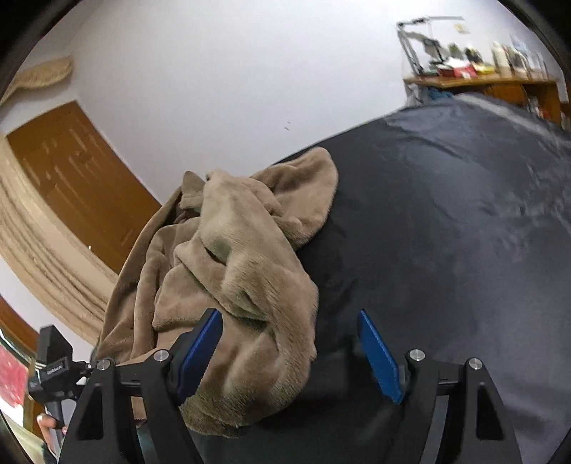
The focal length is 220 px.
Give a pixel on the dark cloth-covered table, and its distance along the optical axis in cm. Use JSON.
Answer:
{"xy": [446, 232], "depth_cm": 15.4}

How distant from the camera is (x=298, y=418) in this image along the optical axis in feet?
0.400

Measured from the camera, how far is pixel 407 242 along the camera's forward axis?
0.173 m

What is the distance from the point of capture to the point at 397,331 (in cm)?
13.1

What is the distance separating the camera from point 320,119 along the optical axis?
136.6 centimetres

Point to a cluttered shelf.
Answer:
[482,79]

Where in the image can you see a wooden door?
(71, 178)

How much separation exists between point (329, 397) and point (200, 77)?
1.749 m

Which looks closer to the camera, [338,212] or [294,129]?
[338,212]

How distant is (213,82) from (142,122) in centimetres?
67.6

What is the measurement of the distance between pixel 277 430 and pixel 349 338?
0.088 m

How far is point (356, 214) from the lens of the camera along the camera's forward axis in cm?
23.1

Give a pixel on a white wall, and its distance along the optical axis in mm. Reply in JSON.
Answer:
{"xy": [232, 71], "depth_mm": 1093}

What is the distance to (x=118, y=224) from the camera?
1.270 m

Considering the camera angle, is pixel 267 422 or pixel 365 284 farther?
pixel 365 284

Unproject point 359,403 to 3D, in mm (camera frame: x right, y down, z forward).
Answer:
(44, 97, 111)

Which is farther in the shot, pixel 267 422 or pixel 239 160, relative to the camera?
pixel 239 160

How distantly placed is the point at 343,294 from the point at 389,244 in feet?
0.199

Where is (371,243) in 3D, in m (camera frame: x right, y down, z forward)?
(0.076, -0.007, 0.195)

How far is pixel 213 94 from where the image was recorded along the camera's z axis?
119.5 cm

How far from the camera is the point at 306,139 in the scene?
1.477 metres
